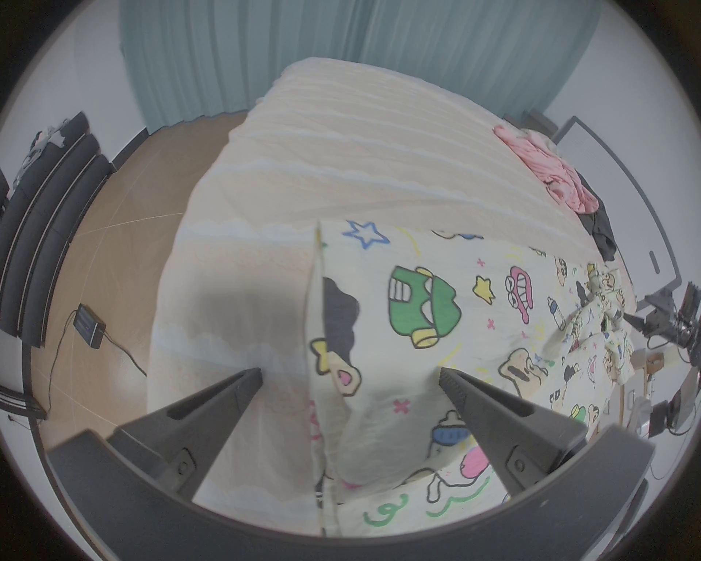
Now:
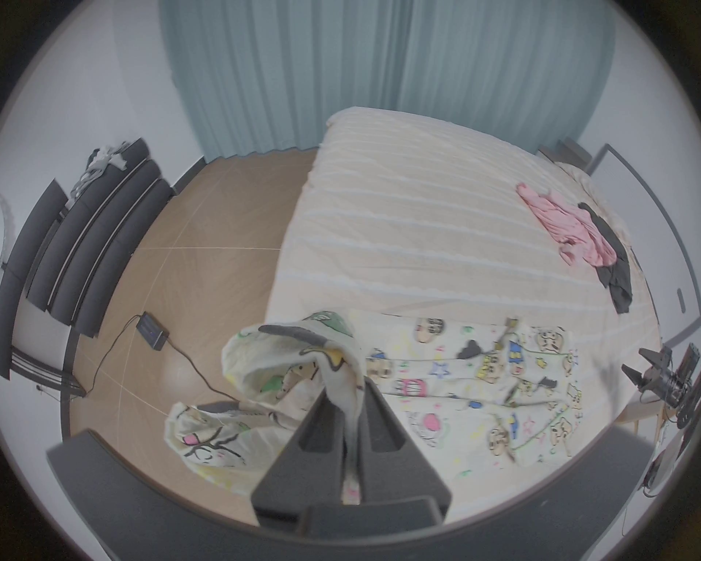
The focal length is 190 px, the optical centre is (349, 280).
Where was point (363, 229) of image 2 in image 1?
[324, 123]
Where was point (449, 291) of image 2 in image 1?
[456, 191]
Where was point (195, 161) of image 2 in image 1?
[137, 133]
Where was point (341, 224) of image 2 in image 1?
[294, 119]
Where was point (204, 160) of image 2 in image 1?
[146, 131]
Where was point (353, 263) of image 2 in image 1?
[310, 150]
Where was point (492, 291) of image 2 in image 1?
[503, 202]
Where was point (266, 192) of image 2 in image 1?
[211, 153]
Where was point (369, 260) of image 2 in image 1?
[336, 148]
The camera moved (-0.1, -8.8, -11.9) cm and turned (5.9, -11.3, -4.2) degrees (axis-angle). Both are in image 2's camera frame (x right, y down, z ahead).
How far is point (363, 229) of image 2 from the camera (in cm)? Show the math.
In image 1: (324, 123)
Lens distortion: too large to triangulate
Depth: about 34.2 cm
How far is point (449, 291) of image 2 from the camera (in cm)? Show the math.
In image 1: (456, 191)
Lens distortion: too large to triangulate
Depth: about 28.1 cm
